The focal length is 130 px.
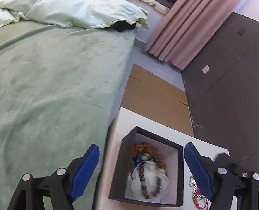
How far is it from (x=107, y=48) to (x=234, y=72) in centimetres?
103.3

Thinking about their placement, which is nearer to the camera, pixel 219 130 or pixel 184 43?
pixel 219 130

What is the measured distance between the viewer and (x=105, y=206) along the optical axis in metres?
0.162

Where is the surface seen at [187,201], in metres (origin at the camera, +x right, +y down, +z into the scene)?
(0.123, 0.214, 0.218)

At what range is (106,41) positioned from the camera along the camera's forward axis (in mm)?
479

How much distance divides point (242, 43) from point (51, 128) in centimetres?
143.1

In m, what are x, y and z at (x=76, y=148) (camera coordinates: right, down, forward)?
(-0.091, 0.072, 0.208)

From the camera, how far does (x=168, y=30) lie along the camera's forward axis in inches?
51.36

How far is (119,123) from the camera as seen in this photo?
0.909 feet

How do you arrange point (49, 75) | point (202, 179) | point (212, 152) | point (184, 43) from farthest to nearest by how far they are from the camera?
point (184, 43) > point (212, 152) > point (49, 75) > point (202, 179)

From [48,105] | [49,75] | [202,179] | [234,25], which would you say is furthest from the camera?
[234,25]

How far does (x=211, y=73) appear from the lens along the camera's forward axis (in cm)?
114.1

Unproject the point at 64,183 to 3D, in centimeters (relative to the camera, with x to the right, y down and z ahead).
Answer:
(-4.1, 4.7, 6.5)

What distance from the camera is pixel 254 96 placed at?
0.612m

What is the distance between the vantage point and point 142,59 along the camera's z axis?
148.5 cm

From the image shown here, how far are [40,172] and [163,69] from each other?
160.6 centimetres

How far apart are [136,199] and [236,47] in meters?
1.398

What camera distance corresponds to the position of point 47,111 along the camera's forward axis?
21.7 centimetres

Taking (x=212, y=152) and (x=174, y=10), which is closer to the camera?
(x=212, y=152)

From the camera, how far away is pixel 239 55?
0.822 metres

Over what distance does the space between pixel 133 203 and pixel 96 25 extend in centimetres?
60.4

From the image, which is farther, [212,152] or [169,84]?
[169,84]

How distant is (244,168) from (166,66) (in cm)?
172.9
